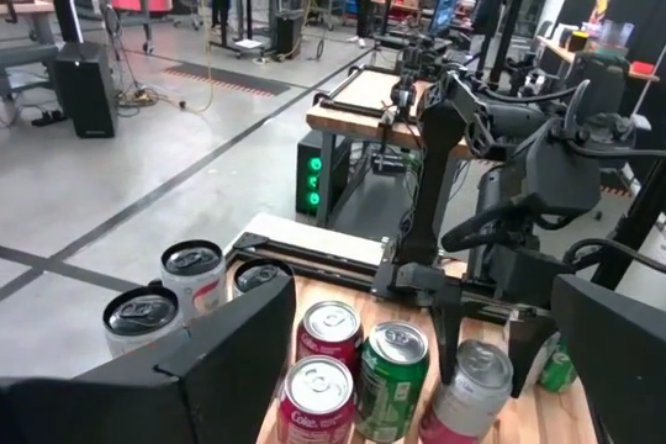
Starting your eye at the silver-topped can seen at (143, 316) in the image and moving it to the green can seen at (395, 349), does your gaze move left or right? right
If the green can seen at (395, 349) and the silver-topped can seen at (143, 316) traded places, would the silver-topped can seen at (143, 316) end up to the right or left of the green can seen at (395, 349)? right
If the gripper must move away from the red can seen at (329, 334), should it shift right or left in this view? right
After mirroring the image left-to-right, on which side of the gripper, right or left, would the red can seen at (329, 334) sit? right
